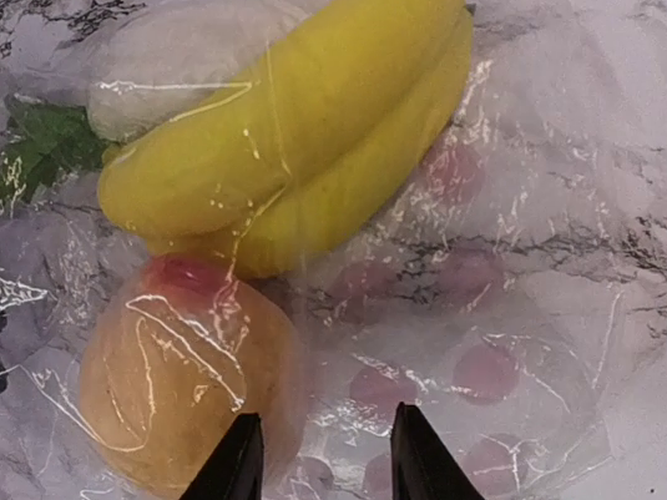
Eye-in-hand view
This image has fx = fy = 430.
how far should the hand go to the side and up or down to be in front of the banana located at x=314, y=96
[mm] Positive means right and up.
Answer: -3, +67
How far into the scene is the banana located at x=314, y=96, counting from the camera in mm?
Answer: 105
